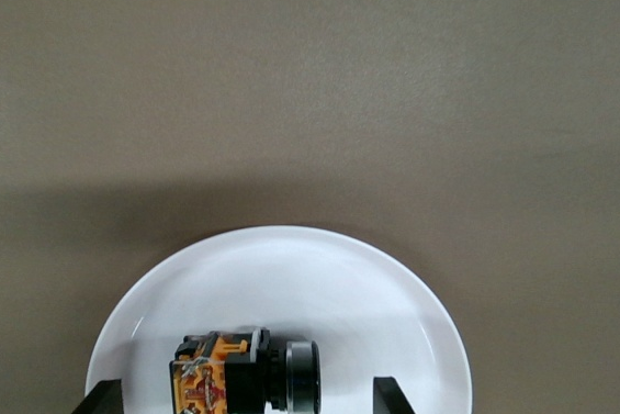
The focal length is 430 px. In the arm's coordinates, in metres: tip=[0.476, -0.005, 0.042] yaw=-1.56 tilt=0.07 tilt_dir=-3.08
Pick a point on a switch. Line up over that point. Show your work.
Switch: pixel (246, 376)
Where the gripper would land: (250, 355)
Offset right in the image ≈ -0.002 m
Offset up in the image ≈ -0.008 m
Image right, in the arm's axes = (cos(yaw), sin(yaw)) = (cos(-1.56), sin(-1.56)) = (0.011, -1.000)
Image up, in the arm's axes = (-sin(yaw), cos(yaw)) = (1.000, 0.011)
Move = offset right × image right + offset up × image up = -0.002 × (0.011, -1.000) + (-0.008) × (1.000, 0.011) = (-0.008, 0.002) m
Goal = tip + move = (0.476, -0.005) + (-0.008, 0.002) = (0.468, -0.003) m
Length of the move = √((-0.008)² + 0.002²) = 0.008 m
Already lined up (within 0.02 m)? 0.008 < 0.02, so yes
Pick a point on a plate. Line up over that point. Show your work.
Plate: pixel (361, 286)
Where the gripper would land: (250, 355)
Offset right in the image ≈ 0.052 m
Offset up in the image ≈ 0.024 m
Image right, in the arm's axes = (cos(yaw), sin(yaw)) = (cos(-1.56), sin(-1.56)) = (0.011, -1.000)
Image up, in the arm's axes = (-sin(yaw), cos(yaw)) = (1.000, 0.011)
Move = offset right × image right + offset up × image up = 0.052 × (0.011, -1.000) + 0.024 × (1.000, 0.011) = (0.025, -0.052) m
Goal = tip + move = (0.476, -0.005) + (0.025, -0.052) = (0.501, -0.057) m
Length of the move = √(0.025² + (-0.052)²) = 0.058 m
Already lined up (within 0.02 m)? 0.058 ≥ 0.02, so no
